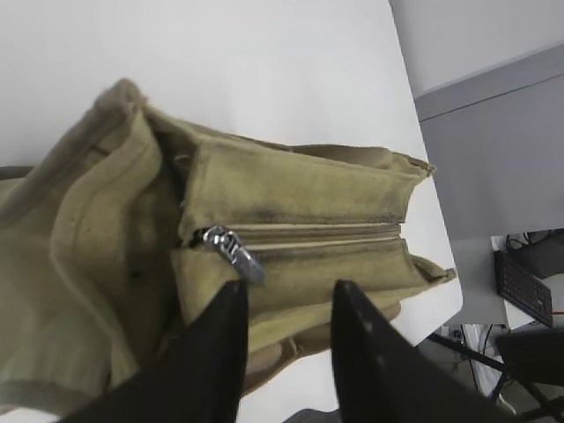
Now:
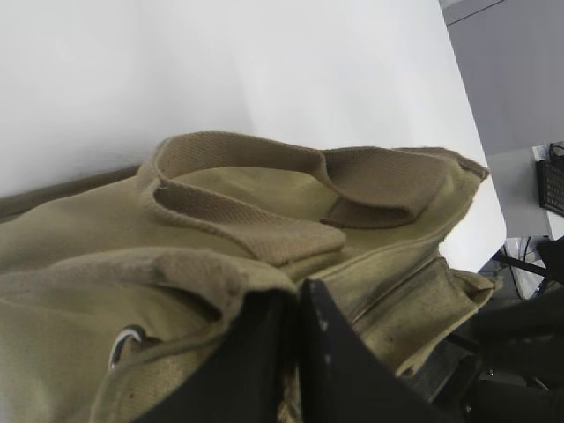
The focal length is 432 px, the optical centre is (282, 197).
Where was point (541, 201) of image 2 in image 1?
[498, 289]
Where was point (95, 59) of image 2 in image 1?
[156, 59]
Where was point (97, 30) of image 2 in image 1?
[161, 40]
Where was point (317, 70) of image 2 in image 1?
[315, 116]
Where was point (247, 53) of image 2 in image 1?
[264, 87]
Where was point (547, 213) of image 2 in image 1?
[504, 301]
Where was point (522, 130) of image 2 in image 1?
[482, 220]
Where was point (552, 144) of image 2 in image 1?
[508, 237]
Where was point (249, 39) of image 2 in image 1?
[267, 78]
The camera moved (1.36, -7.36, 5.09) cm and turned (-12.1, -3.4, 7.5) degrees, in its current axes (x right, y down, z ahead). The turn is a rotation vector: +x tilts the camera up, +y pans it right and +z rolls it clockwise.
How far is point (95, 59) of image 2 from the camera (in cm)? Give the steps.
In image 1: (156, 59)
Lens distortion: small
Corrected for the turn = (156, 59) rotated by (12.1, 3.4, -7.5) degrees = (149, -29)
Disparity in y = -29 − 59 = -88 px
Pixels from centre = -29 − 197 = -226 px
Depth = (focal length × move down − pixels from centre × move ahead) / disparity = (432 × (-7.36) − (-226) × 5.09) / (-88) = (-3179.52 − (-1150.34)) / (-88) = -2029.18 / (-88) = 23.1 cm
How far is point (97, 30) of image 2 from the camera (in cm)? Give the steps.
In image 1: (161, 40)
Lens distortion: small
Corrected for the turn = (161, 40) rotated by (12.1, 3.4, -7.5) degrees = (150, -52)
Disparity in y = -52 − 30 = -82 px
Pixels from centre = -52 − 197 = -249 px
Depth = (focal length × move down − pixels from centre × move ahead) / disparity = (432 × (-7.36) − (-249) × 5.09) / (-82) = (-3179.52 − (-1267.41)) / (-82) = -1912.11 / (-82) = 23.3 cm
